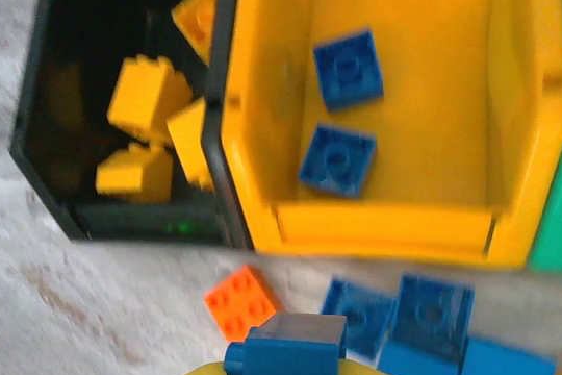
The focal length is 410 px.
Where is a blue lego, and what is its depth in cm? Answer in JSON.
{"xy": [346, 61], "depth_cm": 21.3}
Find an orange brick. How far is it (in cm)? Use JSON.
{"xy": [241, 303], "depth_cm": 21.5}
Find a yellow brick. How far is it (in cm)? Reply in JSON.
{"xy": [152, 91], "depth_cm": 23.7}
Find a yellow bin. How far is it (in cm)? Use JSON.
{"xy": [468, 124], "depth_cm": 20.9}
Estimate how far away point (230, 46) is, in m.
0.172
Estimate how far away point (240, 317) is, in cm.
21.4
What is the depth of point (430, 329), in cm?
18.2
